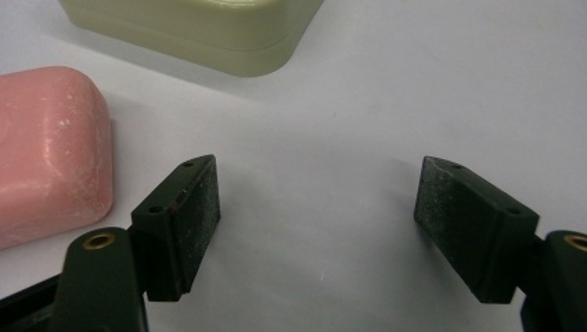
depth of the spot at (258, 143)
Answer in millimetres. roughly 119 mm
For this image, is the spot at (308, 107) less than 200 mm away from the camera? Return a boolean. true
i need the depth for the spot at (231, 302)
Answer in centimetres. roughly 9.2 cm
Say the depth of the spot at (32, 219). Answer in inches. roughly 3.3 in
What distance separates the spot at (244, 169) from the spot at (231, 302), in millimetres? roughly 46 mm
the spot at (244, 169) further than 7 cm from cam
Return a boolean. true
